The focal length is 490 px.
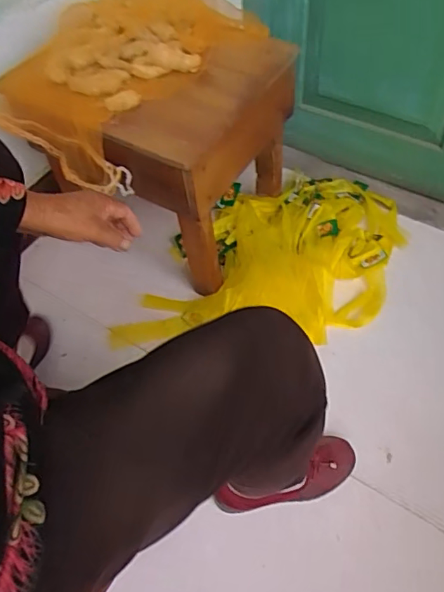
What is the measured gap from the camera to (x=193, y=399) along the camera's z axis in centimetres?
42.0

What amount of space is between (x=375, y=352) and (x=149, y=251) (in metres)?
0.54

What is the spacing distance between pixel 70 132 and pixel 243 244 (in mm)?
415

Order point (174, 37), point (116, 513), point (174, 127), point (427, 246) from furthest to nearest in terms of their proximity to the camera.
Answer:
point (427, 246) → point (174, 37) → point (174, 127) → point (116, 513)

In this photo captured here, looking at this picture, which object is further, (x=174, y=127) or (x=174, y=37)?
(x=174, y=37)

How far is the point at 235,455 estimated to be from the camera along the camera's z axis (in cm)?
41.4

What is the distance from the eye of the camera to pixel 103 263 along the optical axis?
1.12 m

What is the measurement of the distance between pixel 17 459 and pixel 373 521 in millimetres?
609

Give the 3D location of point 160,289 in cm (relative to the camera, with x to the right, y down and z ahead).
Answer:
(-13.0, -1.5, 106.4)

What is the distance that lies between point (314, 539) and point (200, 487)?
1.493 ft

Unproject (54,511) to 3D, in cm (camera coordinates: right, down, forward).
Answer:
(-13.2, 17.0, 40.1)

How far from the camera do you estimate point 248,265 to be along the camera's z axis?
1035 mm

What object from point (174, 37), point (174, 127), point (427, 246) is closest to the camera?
point (174, 127)

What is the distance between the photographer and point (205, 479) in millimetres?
413

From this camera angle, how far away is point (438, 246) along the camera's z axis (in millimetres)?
1089

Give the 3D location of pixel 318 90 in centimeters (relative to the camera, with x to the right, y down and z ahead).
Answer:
(23.3, -49.9, 117.3)

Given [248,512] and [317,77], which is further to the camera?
[317,77]

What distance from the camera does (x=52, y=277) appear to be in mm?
1103

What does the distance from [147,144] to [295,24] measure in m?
0.62

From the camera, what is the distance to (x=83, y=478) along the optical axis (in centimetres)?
40.8

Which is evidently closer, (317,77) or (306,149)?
(317,77)

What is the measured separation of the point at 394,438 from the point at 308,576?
0.27 meters

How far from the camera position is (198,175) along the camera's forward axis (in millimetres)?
739
